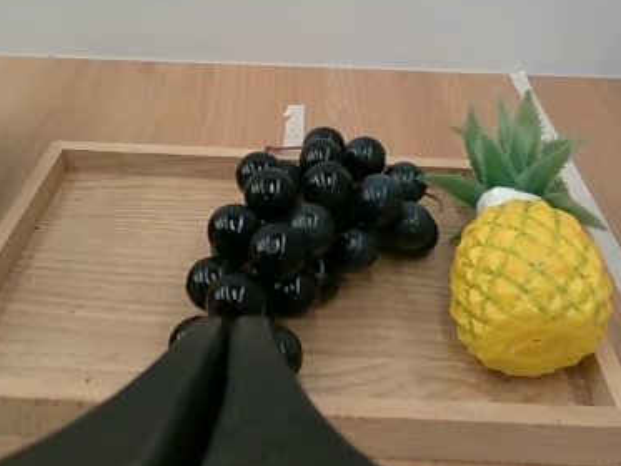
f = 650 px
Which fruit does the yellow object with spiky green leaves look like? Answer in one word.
Pineapple
I want the one farther from the camera, the surface at (555, 423) or the surface at (448, 222). Return JSON.
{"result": "surface at (448, 222)"}
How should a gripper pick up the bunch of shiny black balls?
Grip the bunch gently near its middle and lift slowly so that none of the balls get pulled off.
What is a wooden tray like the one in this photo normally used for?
It is normally used for holding, carrying or serving things.
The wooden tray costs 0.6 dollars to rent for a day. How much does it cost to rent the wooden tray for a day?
It costs 0.6 dollars to rent the wooden tray for a day.
Is the small yellow pineapple at (526, 278) less than 40 cm out from the lens? Return JSON.
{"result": true}
Work out whether the wooden tray at (70, 318) or the surface at (422, 162) is the more distant one. Return JSON.
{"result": "surface at (422, 162)"}
distance from camera to the surface at (531, 328), in cm? Round it. Return JSON.
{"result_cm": 23}
